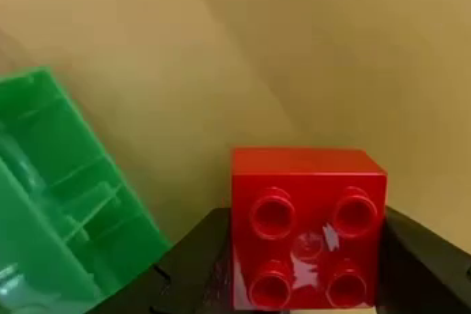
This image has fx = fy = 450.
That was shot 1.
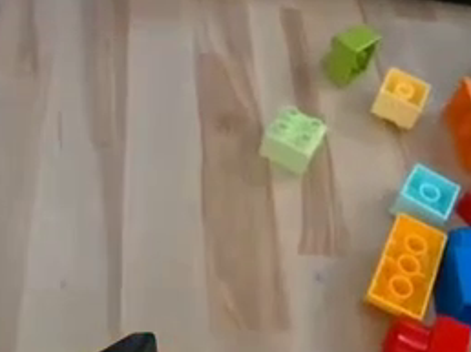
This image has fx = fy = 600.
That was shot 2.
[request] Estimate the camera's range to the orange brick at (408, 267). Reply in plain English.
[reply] In this image, the depth of the orange brick at (408, 267) is roughly 33.4cm.
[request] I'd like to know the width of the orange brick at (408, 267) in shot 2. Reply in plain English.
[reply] The width of the orange brick at (408, 267) in shot 2 is 3.2cm.
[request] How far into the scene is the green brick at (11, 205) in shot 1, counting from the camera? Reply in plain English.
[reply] The camera sees the green brick at (11, 205) in shot 1 at a depth of 7.7cm.
